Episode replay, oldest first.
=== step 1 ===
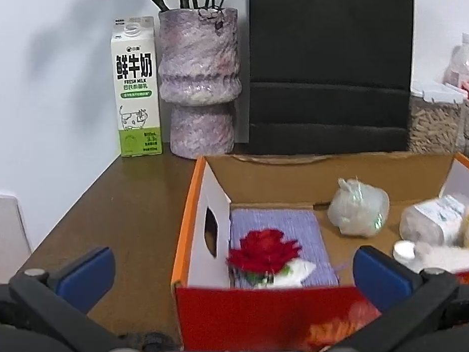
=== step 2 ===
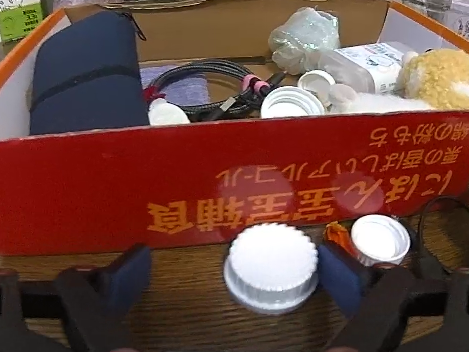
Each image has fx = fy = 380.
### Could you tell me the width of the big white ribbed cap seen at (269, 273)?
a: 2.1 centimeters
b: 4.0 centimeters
b: 4.0 centimeters

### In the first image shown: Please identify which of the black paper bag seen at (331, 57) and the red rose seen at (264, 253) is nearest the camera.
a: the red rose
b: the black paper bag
a: the red rose

